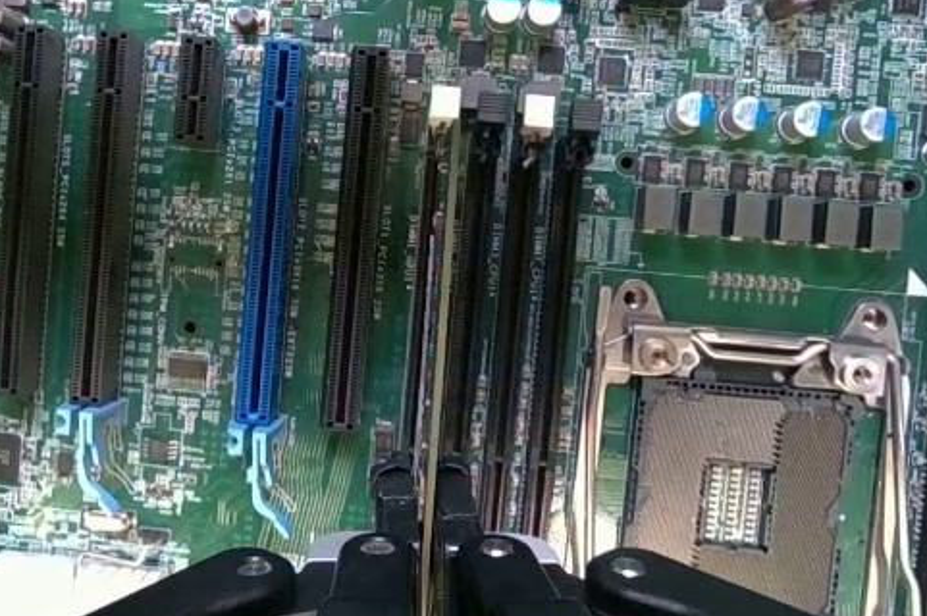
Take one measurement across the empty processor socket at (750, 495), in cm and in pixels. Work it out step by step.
True span ≈ 4.7 cm
Edges: (635, 482), (832, 505)
Apparent span = √((832 - 635)² + (505 - 482)²) = 198 px
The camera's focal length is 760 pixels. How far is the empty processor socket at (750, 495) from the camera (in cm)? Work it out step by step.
Depth = focal length × true span / apparent span = 760 × 4.7 / 198 = 18.0 cm
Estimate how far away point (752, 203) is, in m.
0.175
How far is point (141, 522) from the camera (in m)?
0.191
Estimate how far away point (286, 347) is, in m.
0.188
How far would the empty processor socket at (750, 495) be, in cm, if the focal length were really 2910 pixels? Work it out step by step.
Depth = focal length × true span / apparent span = 2910 × 4.7 / 198 = 69.1 cm
